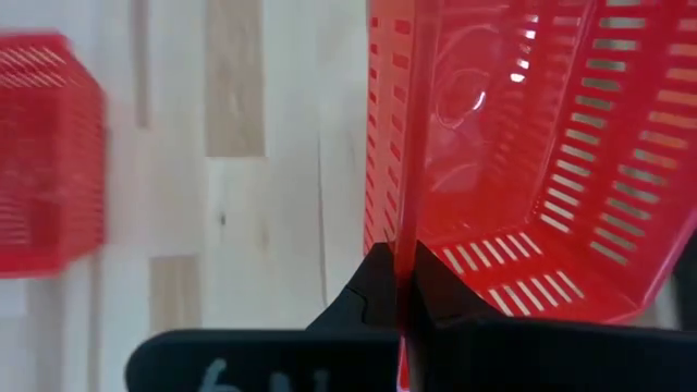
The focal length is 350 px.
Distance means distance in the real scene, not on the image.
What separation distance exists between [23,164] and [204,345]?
0.338 m

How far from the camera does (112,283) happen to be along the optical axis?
0.866 feet

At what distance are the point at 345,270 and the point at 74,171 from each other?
0.196 metres

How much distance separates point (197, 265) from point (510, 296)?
22.3 centimetres

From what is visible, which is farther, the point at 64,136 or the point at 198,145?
the point at 198,145

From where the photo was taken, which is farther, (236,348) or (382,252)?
(382,252)

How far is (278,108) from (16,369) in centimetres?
27.2

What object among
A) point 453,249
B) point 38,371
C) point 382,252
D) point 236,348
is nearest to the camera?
point 236,348

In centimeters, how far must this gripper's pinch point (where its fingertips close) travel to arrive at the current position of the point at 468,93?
9.1

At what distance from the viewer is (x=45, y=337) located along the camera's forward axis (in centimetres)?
25.8

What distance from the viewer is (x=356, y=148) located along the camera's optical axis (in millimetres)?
284

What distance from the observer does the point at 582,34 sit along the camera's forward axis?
0.154 m

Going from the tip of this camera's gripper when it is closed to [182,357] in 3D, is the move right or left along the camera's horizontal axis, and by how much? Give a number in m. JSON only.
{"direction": "left", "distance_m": 0.027}

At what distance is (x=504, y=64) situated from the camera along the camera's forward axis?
0.507ft

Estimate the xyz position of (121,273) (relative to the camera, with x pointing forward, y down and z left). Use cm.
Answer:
(26.5, 5.8, 17.7)

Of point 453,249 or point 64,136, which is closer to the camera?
point 453,249

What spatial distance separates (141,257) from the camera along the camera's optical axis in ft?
0.876

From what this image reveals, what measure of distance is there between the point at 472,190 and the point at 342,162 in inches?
5.21

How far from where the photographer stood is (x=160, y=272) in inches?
10.50

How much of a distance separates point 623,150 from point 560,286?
6.0cm

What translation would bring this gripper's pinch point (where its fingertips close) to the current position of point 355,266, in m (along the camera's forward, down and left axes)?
(0.166, 0.035, 0.010)

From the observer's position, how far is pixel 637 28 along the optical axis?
0.448 feet

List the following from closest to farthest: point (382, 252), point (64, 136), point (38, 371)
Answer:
point (382, 252), point (64, 136), point (38, 371)

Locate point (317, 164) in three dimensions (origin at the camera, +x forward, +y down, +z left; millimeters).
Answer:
(281, -26, 29)

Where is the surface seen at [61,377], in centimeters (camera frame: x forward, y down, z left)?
(25.6, 13.2, 21.6)

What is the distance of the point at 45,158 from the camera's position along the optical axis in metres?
0.270

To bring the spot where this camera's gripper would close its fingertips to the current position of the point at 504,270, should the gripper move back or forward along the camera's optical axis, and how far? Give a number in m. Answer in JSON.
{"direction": "forward", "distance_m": 0.043}
